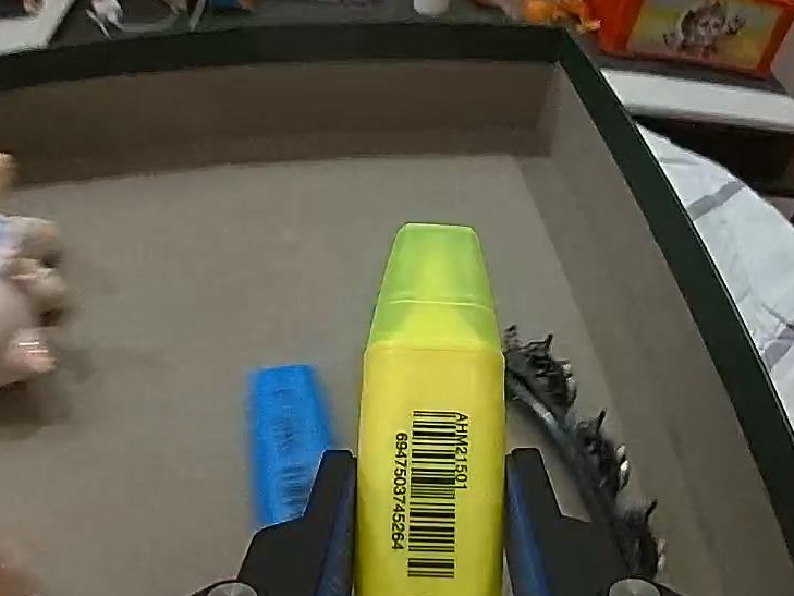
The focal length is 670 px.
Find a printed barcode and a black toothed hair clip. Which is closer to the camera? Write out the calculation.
Printed barcode: pixel (429, 515), depth ≈ 10.5 cm
Black toothed hair clip: pixel (574, 421), depth ≈ 21.2 cm
Comparison: 10.5 < 21.2
Closer: printed barcode
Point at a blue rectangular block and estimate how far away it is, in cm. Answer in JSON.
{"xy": [284, 442], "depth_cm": 18.8}
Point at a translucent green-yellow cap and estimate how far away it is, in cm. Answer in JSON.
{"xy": [435, 259], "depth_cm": 13.7}
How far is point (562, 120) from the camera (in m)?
0.27
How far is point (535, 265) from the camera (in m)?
0.26
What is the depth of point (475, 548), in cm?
10.4
